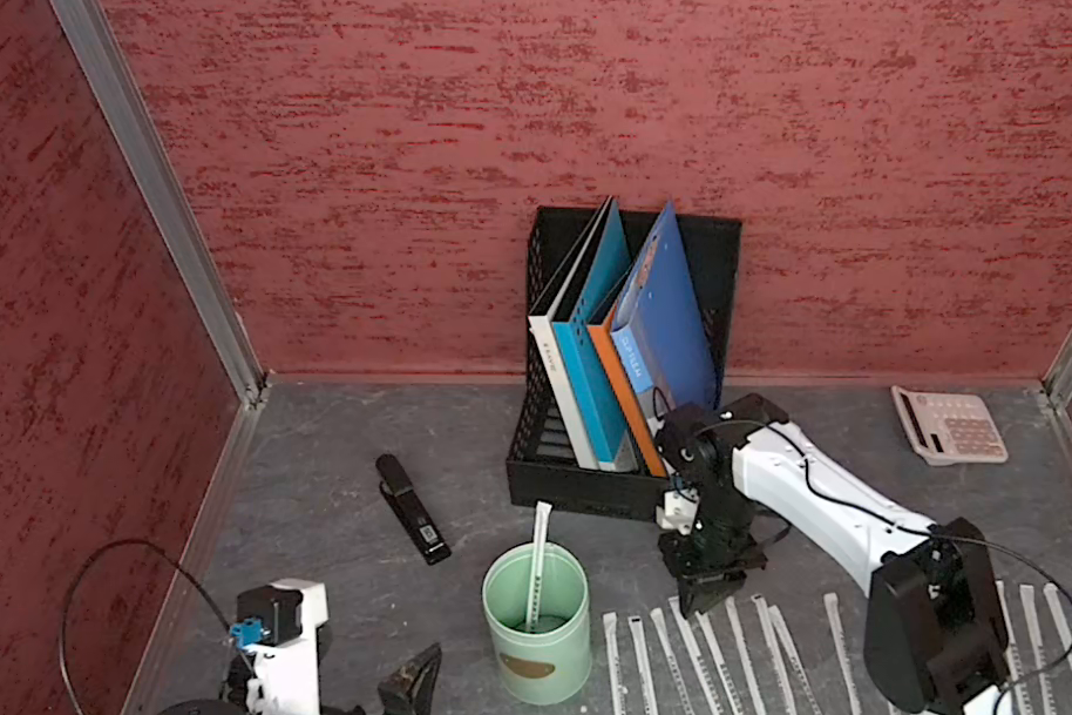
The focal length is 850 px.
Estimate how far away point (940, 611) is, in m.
0.646
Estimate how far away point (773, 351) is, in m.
1.218
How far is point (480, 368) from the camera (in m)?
1.261
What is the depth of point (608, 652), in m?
0.961
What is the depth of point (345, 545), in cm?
105.8
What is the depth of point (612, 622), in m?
0.979
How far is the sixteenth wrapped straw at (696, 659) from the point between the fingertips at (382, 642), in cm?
42.0
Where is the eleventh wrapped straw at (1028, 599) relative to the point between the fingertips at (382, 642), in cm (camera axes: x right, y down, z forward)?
66.5, 2.6, 36.2
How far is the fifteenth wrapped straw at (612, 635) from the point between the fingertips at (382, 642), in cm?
37.6
